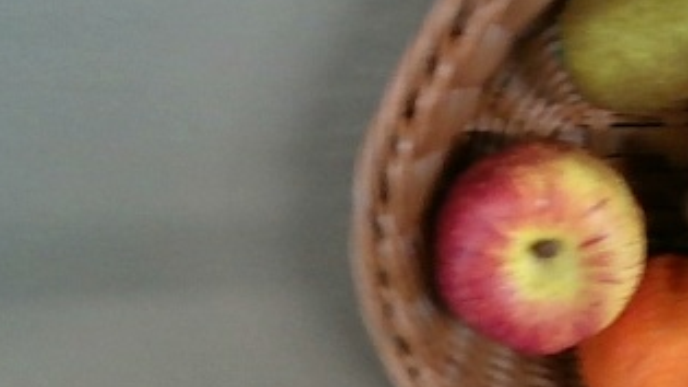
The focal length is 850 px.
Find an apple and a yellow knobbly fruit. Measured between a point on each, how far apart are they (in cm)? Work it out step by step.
Apple: pixel (540, 224), depth: about 26.9 cm
Yellow knobbly fruit: pixel (662, 27), depth: about 25.0 cm
Difference across the image: about 6.7 cm
Depth difference = 26.9 - 25.0 = 1.9 cm
Distance = sqrt(difference across the image^2 + depth difference^2) = sqrt(6.7^2 + 1.9^2) = 7.0 cm
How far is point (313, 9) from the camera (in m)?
0.315
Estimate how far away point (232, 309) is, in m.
0.361
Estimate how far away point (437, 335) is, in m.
0.309
